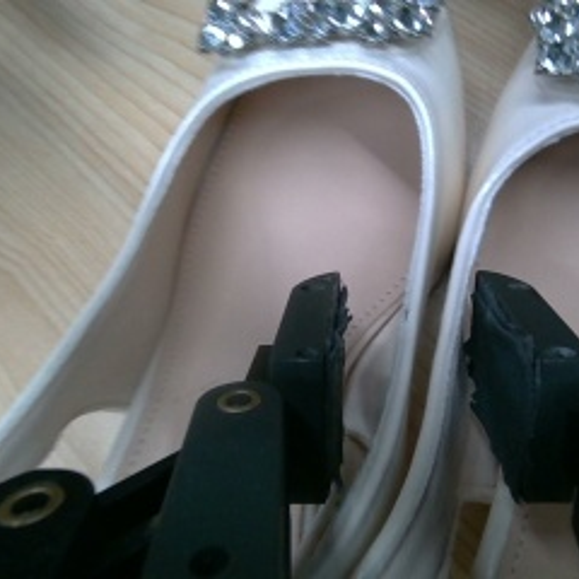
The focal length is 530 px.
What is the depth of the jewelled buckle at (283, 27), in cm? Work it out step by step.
Real size: about 4.5 cm
Endpoints: (203, 27), (433, 27)
Size in the image = 433 - 203 = 230 px
Depth = focal length * real size / size in the image = 530 * 4.5 / 230 = 10.4 cm
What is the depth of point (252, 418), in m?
0.07
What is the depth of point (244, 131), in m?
0.16
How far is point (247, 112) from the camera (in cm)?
15.9
